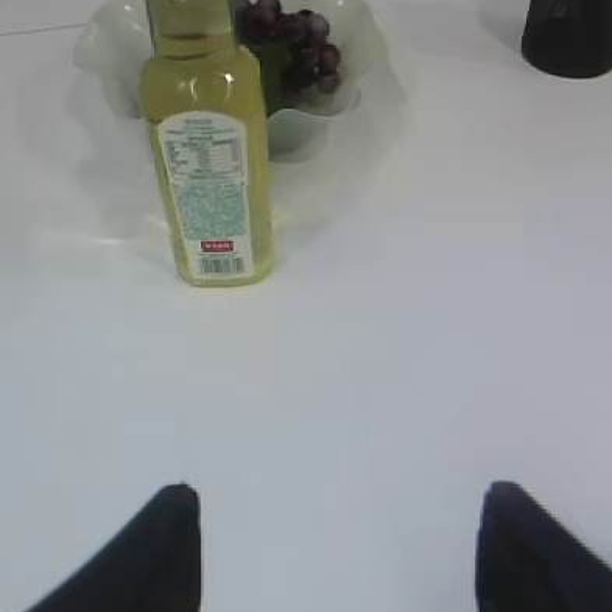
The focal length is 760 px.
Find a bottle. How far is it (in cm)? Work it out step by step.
Location: (207, 158)
Edge pixels: (150, 142), (267, 124)
Apparent span = sqrt((267 - 150)^2 + (142 - 124)^2) = 118 px
Actual span ≈ 6.0 cm
Distance from the camera = focal length * actual span / apparent span = 760 * 6.0 / 118 = 38.6 cm
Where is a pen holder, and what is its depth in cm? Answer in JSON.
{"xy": [581, 25], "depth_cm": 58.0}
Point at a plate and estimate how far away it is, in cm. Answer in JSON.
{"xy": [352, 98], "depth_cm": 53.6}
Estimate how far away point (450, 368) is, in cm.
43.2
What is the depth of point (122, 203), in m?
0.521
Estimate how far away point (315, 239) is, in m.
0.499
